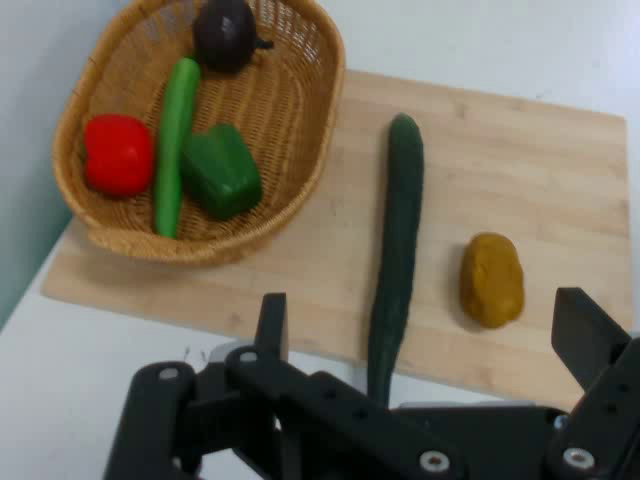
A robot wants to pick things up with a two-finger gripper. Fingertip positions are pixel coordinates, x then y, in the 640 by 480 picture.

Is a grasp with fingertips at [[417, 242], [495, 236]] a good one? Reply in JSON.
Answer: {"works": false, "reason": "slips"}

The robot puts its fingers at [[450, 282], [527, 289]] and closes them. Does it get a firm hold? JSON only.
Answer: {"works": true}

